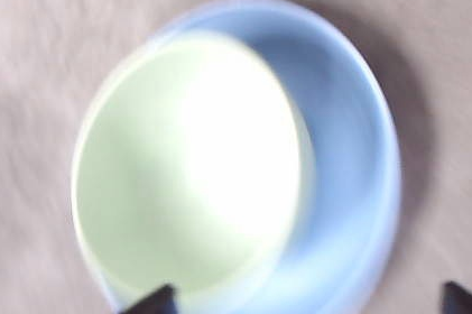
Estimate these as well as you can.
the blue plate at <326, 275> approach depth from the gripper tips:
11.2cm.
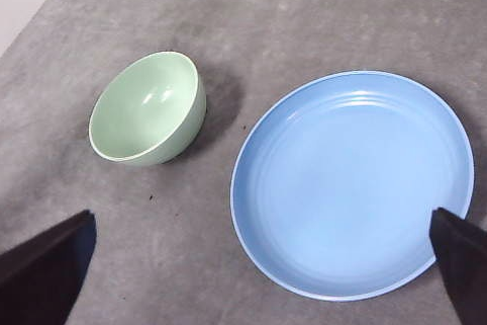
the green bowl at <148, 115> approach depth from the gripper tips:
40.5cm.
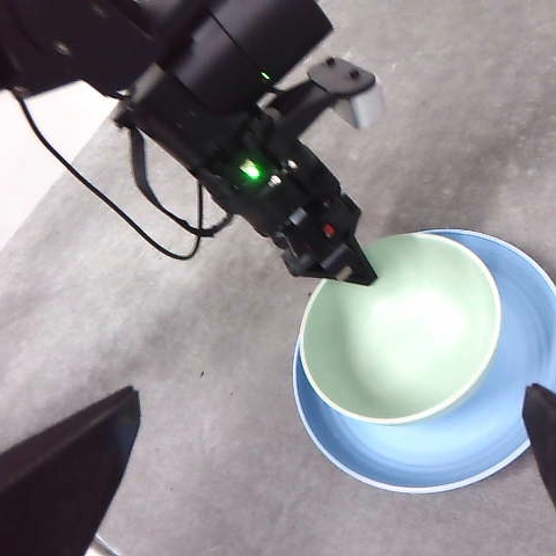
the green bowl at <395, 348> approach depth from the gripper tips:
23.4cm.
